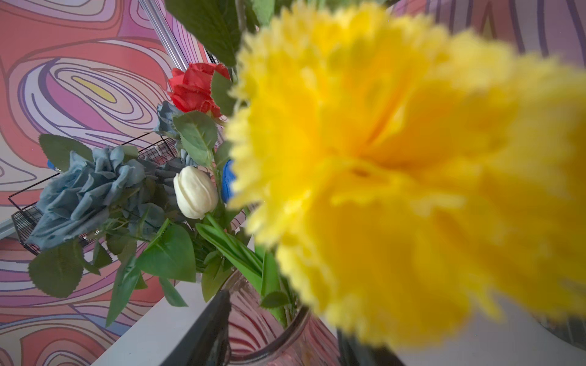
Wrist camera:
the point at (152, 46) vs the point at (167, 233) farther:
point at (152, 46)
the point at (239, 249) camera depth (inches):
7.8
the point at (332, 339) depth from viewpoint (inches):
8.3
depth at the point at (263, 350) (inches):
5.5
Distance (the point at (213, 199), the point at (263, 350)) (inches):
4.6
